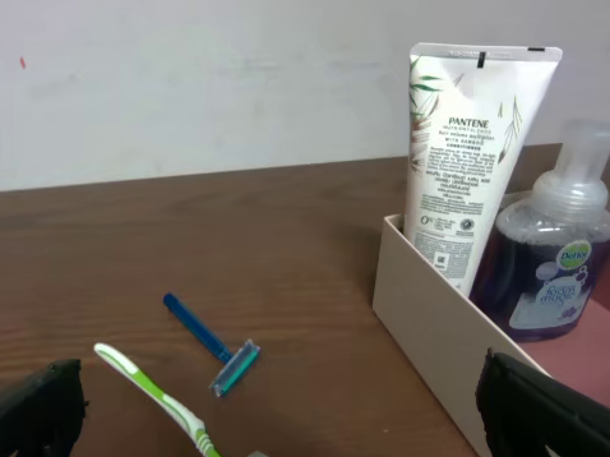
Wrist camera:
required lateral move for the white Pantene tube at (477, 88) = right
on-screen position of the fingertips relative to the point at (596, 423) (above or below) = above
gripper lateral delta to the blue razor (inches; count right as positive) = -1.0
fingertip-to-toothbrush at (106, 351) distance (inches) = 10.0
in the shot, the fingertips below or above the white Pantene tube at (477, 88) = below
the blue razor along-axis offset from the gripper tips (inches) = 6.2
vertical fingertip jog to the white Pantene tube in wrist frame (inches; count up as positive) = +1.7
